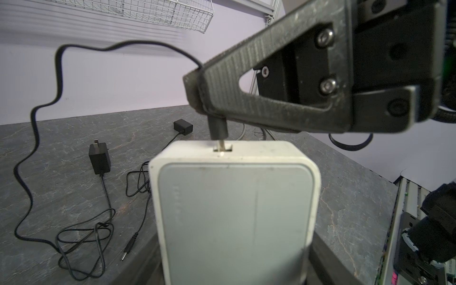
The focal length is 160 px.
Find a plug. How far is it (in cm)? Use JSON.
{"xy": [98, 154], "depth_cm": 31.2}
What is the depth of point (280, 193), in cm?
6.6
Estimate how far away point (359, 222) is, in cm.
36.6
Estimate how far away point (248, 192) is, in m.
0.07
